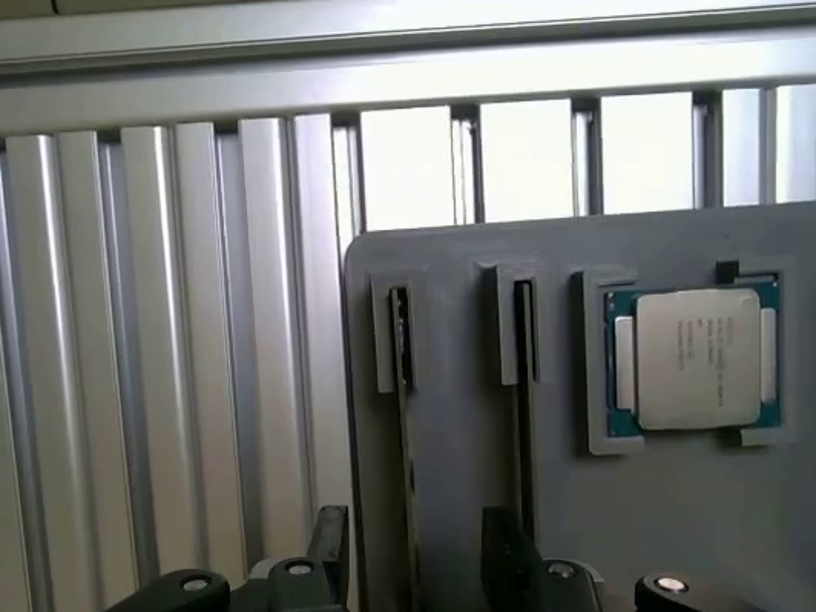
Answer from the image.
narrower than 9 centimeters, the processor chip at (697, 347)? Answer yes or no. Yes
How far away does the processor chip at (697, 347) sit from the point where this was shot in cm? It's 18.2 centimeters away.
